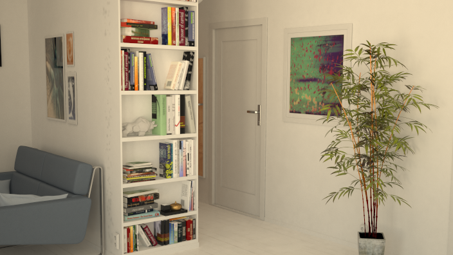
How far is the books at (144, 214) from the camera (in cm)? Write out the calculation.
Opposite edges: (123, 218), (159, 211)
Real size: about 30.0 cm
Size in pixels = sqrt((159 - 123)^2 + (218 - 211)^2) = 37 px
Focal length: about 570 px
Distance from the camera = focal length * real size / size in pixels = 570 * 30.0 / 37 = 462.2 cm
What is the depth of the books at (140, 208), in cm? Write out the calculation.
Opposite edges: (123, 212), (158, 205)
Real size: about 28.2 cm
Size in pixels = sqrt((158 - 123)^2 + (212 - 205)^2) = 36 px
Distance from the camera = focal length * real size / size in pixels = 570 * 28.2 / 36 = 446.5 cm
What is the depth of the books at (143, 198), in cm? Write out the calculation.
Opposite edges: (123, 199), (159, 196)
Real size: about 28.3 cm
Size in pixels = sqrt((159 - 123)^2 + (199 - 196)^2) = 36 px
Distance from the camera = focal length * real size / size in pixels = 570 * 28.3 / 36 = 448.1 cm
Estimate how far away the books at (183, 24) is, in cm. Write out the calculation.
Opposite edges: (183, 7), (183, 45)
Real size: about 31.4 cm
Size in pixels = 45 - 7 = 38 px
Distance from the camera = focal length * real size / size in pixels = 570 * 31.4 / 38 = 471.0 cm
